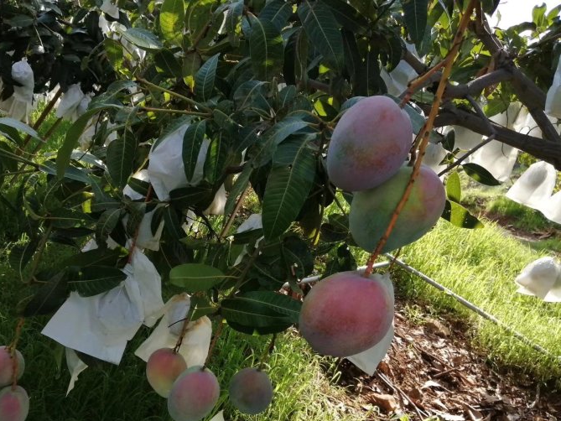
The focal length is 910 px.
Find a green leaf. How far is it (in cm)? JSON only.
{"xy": [288, 187], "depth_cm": 113.3}
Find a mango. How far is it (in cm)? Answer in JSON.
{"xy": [368, 144], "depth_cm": 95.5}
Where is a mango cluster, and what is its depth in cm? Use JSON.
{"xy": [371, 212], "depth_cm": 98.1}
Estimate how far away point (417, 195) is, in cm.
97.1
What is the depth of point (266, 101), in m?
1.341
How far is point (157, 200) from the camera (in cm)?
149.0
